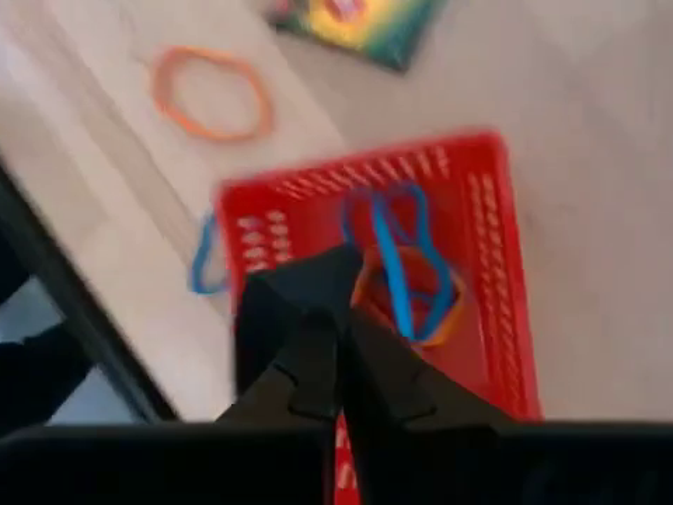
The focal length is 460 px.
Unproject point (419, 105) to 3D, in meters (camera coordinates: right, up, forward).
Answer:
(0.038, 0.068, 0.216)

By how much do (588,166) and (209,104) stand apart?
185 millimetres

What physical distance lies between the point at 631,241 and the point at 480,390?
9.5cm

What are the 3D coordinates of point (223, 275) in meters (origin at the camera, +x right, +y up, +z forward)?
(-0.065, -0.013, 0.255)

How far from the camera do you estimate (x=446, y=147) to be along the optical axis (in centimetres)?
17.7

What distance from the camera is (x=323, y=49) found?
0.222 metres

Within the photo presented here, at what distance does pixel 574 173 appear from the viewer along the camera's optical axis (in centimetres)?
20.6

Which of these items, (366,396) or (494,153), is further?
(494,153)

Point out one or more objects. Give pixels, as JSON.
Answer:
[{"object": "blue band", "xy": [390, 246]}]

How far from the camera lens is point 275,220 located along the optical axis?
0.738 feet

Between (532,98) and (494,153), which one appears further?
(532,98)

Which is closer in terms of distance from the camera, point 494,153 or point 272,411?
point 272,411

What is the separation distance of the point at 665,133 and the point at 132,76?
10.24 inches

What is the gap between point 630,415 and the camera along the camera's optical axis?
21.7 centimetres

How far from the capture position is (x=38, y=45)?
10.20 inches

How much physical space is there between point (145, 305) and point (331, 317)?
21.1cm

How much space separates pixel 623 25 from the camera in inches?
7.61

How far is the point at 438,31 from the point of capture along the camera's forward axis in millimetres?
209
